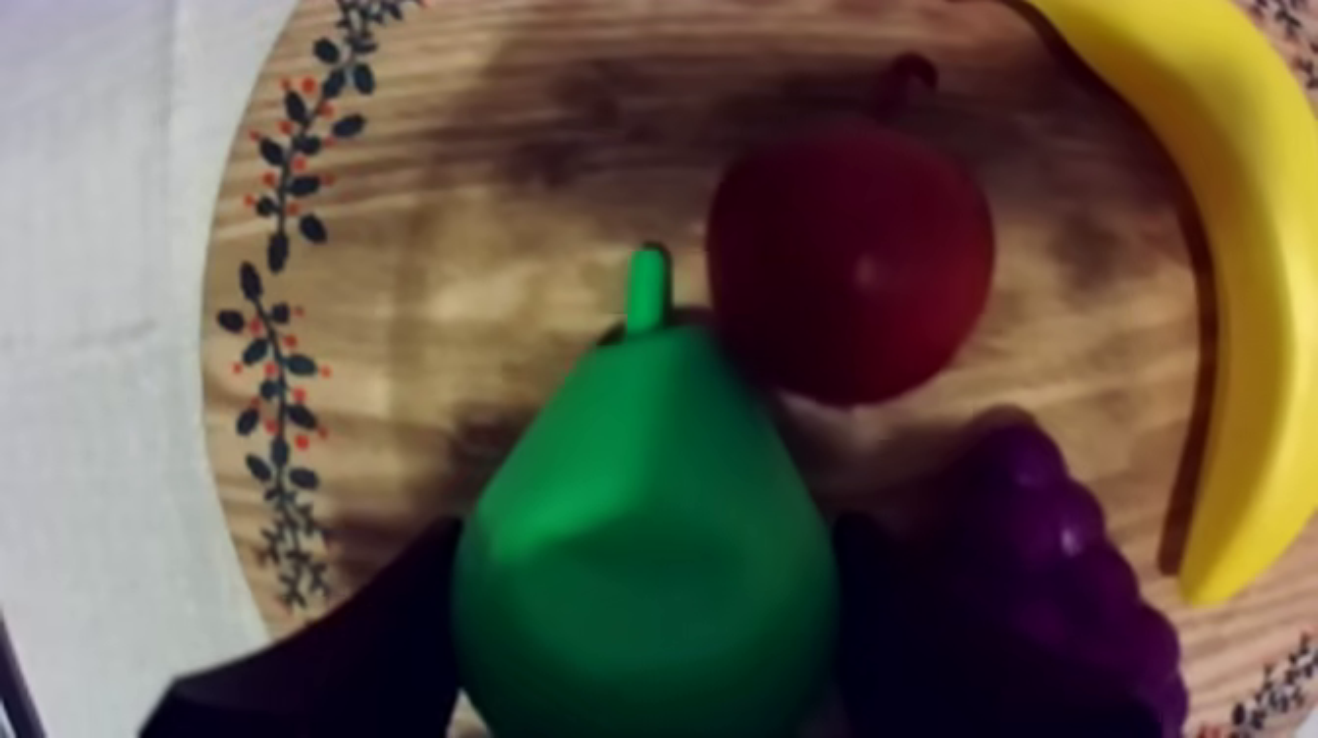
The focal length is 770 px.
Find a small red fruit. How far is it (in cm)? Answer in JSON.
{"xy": [846, 258], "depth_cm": 10.5}
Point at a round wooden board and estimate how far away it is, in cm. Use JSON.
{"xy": [393, 258], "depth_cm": 14.3}
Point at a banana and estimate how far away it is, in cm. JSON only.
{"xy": [1234, 297], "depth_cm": 12.3}
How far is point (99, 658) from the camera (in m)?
0.167
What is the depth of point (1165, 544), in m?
0.143
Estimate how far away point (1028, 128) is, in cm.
13.8
